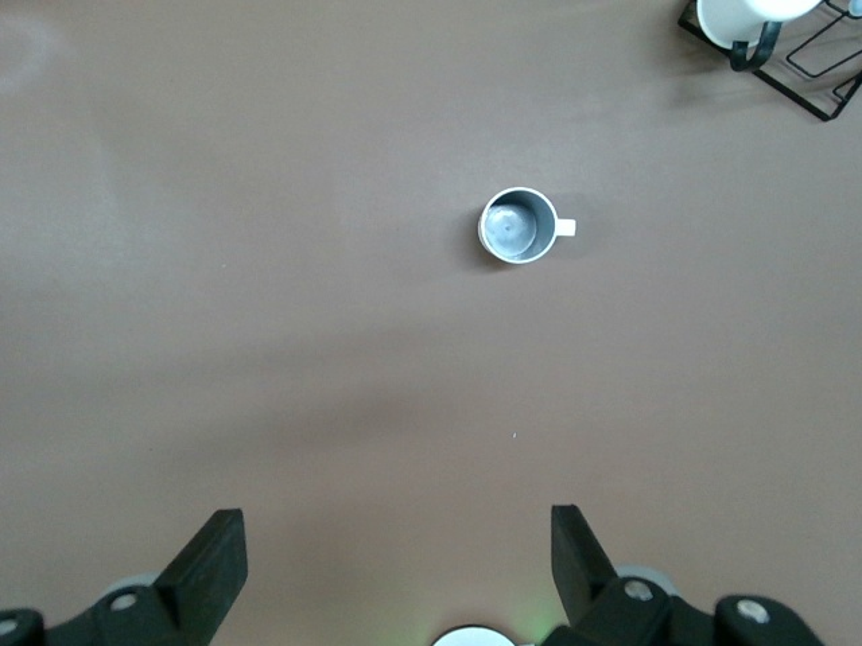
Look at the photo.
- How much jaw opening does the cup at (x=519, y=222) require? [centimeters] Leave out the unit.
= 9.7
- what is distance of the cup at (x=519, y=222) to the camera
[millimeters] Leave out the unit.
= 654
